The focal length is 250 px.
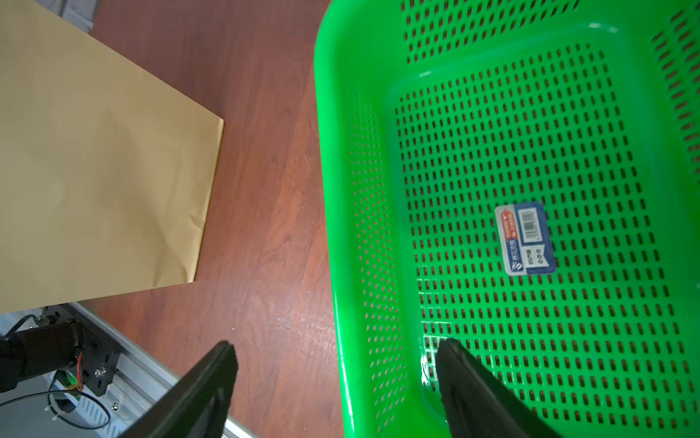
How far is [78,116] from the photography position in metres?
0.20

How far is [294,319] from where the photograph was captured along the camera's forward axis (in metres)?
0.27

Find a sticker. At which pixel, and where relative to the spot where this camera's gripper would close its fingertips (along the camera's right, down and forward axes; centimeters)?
(526, 238), offset (15.1, -3.4, 10.4)

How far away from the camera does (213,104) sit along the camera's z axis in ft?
1.12

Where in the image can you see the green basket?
[329,152]

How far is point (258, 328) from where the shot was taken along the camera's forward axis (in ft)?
0.92

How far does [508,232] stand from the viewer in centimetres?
20.4

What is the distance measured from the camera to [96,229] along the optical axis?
0.22m

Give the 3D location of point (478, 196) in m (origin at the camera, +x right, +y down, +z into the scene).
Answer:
(0.123, -0.016, 0.218)

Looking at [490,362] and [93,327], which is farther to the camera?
[93,327]

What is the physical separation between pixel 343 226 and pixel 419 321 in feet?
0.41

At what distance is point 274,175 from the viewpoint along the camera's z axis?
0.29 metres

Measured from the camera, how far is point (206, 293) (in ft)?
1.02

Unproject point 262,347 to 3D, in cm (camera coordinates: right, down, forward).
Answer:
(-8.8, 13.8, 27.8)

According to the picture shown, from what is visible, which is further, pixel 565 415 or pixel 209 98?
pixel 209 98

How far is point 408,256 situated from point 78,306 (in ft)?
1.74

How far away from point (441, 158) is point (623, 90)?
137mm

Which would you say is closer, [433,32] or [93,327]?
[433,32]
